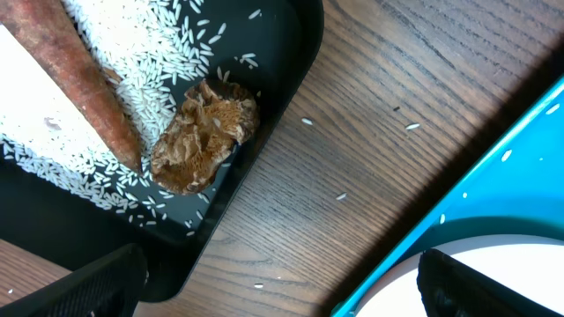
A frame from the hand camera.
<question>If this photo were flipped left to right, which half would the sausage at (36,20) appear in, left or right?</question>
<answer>Right</answer>
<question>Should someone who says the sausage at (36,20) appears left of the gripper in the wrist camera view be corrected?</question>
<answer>No</answer>
